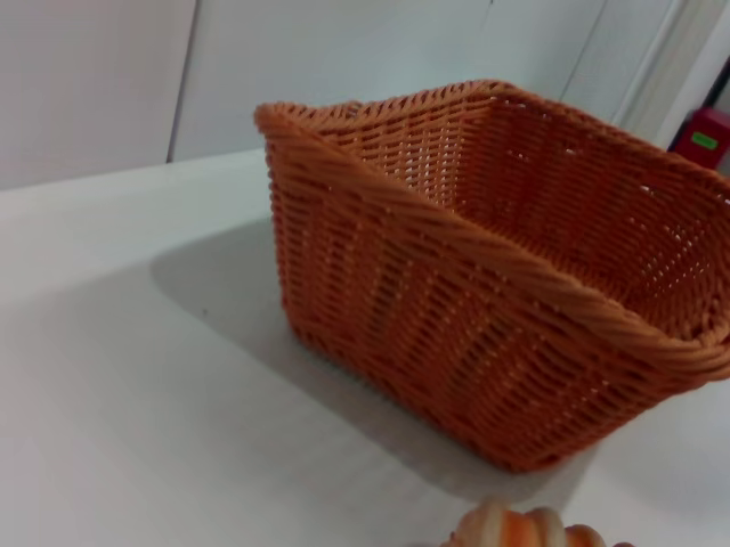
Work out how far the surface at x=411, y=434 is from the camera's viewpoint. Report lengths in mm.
Approx. 276 mm
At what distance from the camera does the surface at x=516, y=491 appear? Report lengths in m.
Approx. 0.266 m
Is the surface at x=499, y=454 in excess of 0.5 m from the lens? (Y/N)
N
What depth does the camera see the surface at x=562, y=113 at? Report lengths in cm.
Approx. 42.8 cm
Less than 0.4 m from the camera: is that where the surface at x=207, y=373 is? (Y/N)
Y
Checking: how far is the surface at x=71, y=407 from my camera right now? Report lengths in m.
Approx. 0.237 m
